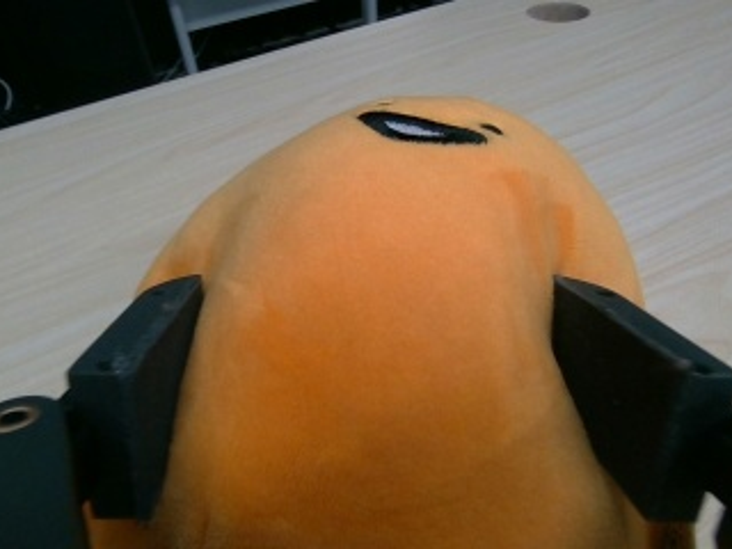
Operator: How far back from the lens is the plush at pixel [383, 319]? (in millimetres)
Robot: 78 mm
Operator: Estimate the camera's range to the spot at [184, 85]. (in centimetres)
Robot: 36.6 cm
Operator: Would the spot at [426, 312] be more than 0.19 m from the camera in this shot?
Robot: no
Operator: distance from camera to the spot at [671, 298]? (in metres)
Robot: 0.198 m
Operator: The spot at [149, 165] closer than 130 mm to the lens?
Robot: no
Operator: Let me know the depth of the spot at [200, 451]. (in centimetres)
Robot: 7.5 cm
